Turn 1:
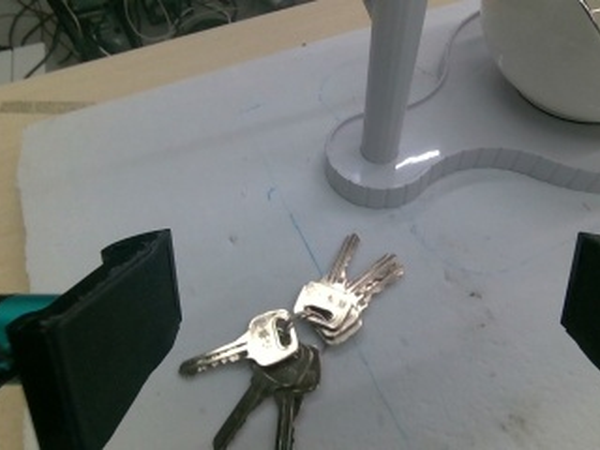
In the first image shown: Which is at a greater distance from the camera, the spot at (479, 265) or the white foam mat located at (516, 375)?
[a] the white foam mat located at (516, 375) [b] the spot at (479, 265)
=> b
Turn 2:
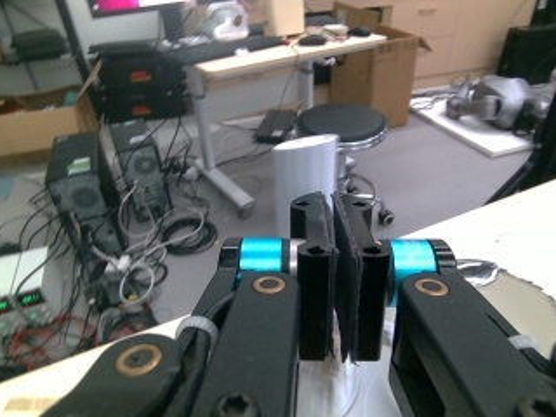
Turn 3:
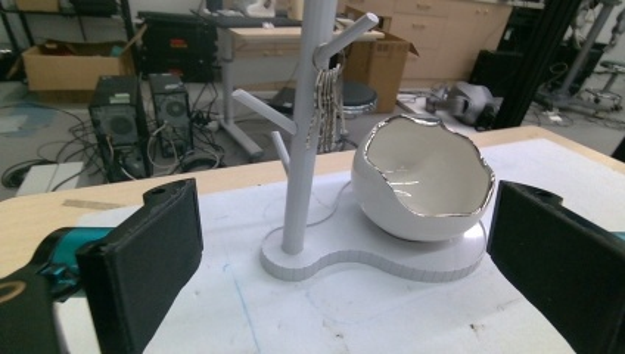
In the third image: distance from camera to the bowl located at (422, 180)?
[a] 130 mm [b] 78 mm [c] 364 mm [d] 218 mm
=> c
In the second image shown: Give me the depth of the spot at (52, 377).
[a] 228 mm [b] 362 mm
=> b
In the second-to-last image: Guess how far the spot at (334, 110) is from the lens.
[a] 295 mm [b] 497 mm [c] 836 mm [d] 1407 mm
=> d
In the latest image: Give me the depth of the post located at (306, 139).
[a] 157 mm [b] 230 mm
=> b
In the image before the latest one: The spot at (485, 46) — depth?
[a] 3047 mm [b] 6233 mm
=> a
